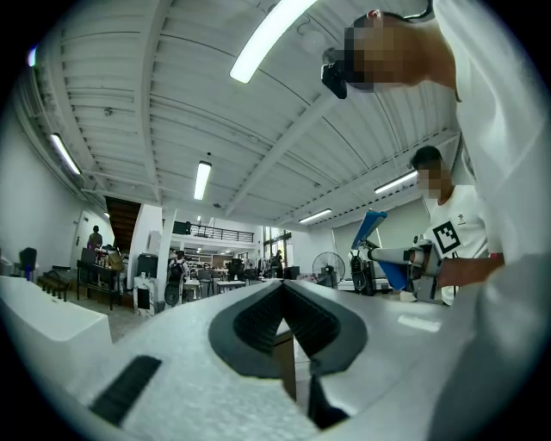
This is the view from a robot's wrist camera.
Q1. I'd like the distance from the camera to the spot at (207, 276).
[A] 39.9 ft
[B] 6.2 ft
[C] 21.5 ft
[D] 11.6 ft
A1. [D] 11.6 ft

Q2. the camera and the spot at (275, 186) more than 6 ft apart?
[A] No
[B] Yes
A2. [B] Yes

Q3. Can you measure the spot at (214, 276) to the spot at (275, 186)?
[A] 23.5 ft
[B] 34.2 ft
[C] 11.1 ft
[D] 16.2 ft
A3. [C] 11.1 ft

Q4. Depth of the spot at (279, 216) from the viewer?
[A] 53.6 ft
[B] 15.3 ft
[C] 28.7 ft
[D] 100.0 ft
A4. [B] 15.3 ft

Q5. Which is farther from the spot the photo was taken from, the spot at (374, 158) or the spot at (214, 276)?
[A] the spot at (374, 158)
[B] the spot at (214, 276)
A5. [B] the spot at (214, 276)

